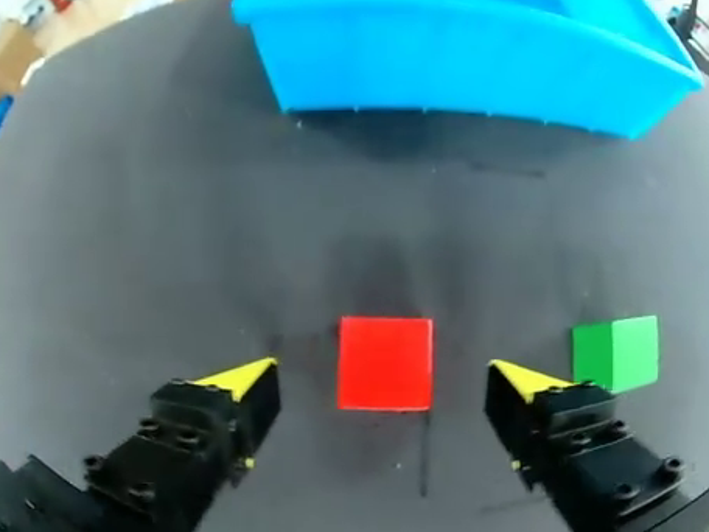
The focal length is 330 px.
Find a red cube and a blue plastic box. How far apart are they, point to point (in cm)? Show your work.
Red cube: at (384, 363), depth ≈ 9.7 cm
Blue plastic box: at (461, 27), depth ≈ 10.2 cm
Gap in the image plane ≈ 12.2 cm
Depth gap = 10.2 − 9.7 = 0.5 cm
Distance = √(gap in the image plane² + depth gap²) = √(12.2² + 0.5²) = 12.2 cm
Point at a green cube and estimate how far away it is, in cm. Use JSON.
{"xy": [618, 349], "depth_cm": 9.9}
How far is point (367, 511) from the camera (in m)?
0.105
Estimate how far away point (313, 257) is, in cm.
13.4
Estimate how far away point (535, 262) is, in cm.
13.7
